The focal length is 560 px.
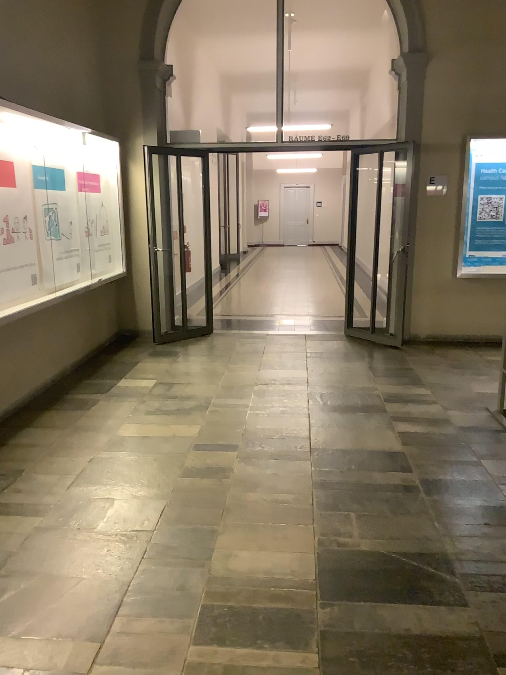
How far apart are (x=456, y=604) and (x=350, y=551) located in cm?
49

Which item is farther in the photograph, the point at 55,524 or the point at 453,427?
the point at 453,427

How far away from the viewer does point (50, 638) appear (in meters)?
2.00

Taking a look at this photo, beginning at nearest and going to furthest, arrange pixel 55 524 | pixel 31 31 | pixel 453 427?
pixel 55 524
pixel 453 427
pixel 31 31

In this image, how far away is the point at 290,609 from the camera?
2.13 meters

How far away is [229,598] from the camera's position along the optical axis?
7.21 feet

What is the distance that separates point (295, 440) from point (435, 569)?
1444 millimetres

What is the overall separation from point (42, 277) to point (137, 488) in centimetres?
218

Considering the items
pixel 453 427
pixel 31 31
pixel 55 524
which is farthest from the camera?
pixel 31 31

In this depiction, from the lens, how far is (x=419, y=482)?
3.10 metres

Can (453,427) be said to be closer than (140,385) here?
Yes

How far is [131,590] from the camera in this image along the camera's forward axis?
7.36ft

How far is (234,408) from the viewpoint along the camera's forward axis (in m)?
4.25

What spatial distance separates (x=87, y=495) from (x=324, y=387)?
90.4 inches

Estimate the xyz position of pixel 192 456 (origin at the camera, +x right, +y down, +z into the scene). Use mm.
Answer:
(-368, 779, 3465)

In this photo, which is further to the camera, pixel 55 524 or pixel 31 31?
pixel 31 31

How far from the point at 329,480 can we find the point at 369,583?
0.88 metres

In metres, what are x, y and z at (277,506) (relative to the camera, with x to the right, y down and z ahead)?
(0.13, 0.91, 2.88)

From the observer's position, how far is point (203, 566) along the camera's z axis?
2395mm

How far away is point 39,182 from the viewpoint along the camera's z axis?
4363mm

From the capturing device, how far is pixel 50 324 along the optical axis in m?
4.61

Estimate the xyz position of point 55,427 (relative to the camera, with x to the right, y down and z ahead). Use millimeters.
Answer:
(-1383, 683, 3941)

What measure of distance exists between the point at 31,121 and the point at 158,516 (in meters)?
3.08
